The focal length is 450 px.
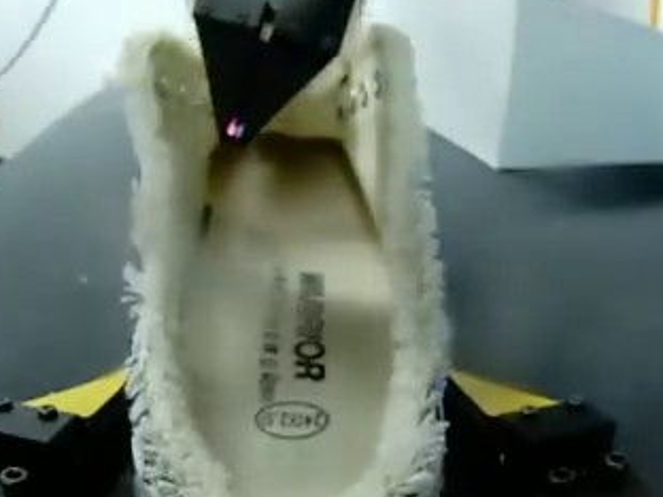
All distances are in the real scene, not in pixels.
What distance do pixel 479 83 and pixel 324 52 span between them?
258mm

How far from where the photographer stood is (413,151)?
0.120 metres

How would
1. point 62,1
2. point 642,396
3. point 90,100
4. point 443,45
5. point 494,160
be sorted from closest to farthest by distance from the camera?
point 642,396
point 494,160
point 443,45
point 90,100
point 62,1

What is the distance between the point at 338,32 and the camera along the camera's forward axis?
0.114m

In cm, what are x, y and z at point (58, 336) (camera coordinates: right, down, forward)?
(-10.3, 3.5, 14.7)

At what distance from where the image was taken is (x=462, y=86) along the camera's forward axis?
354 millimetres

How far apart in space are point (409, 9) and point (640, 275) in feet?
1.126

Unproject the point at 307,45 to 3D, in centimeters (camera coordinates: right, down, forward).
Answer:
(-0.6, -5.5, 11.5)

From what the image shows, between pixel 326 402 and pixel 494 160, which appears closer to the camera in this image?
pixel 326 402

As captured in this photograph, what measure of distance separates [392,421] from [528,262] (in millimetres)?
152

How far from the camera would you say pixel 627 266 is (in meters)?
0.212

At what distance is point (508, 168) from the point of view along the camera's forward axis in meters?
0.332

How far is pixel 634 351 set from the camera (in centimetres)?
15.5

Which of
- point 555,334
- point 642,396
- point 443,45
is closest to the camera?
point 642,396

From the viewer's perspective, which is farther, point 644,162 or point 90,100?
point 90,100

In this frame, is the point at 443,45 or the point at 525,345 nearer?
the point at 525,345

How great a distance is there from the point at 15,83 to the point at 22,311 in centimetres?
157.4

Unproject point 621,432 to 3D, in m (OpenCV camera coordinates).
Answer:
(0.099, 0.063, 0.121)

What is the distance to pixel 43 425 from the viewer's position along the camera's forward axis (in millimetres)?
67

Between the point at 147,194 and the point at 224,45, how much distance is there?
4.7 cm

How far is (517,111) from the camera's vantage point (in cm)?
30.9

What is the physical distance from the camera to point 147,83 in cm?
11.8

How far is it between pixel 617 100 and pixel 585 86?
0.167ft
